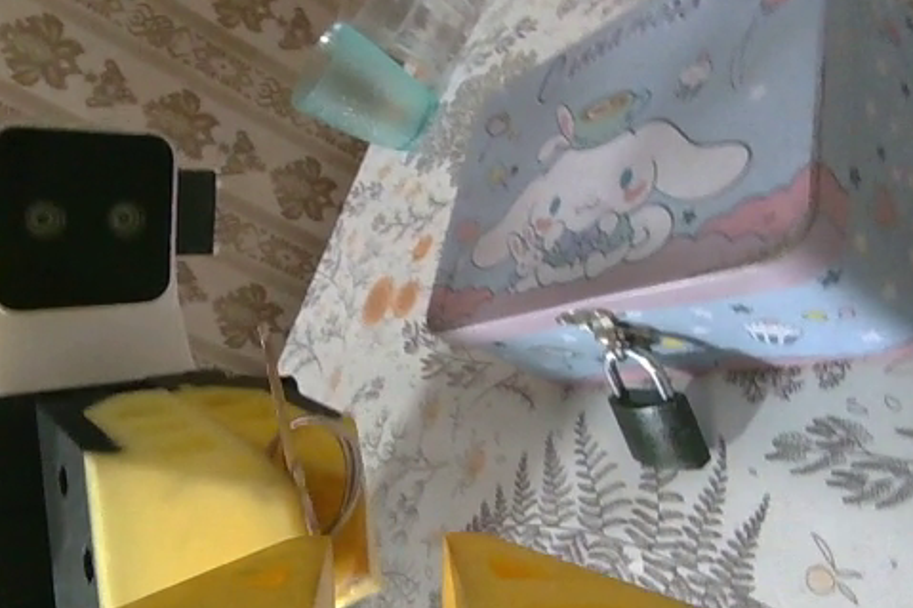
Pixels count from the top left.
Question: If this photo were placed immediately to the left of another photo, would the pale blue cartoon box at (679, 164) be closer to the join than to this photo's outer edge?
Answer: yes

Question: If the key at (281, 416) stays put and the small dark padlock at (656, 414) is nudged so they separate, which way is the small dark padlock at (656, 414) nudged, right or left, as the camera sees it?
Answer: right

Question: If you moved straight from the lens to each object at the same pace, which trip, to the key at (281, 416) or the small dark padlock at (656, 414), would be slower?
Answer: the small dark padlock

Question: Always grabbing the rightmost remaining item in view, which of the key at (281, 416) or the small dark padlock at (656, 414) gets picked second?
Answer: the key

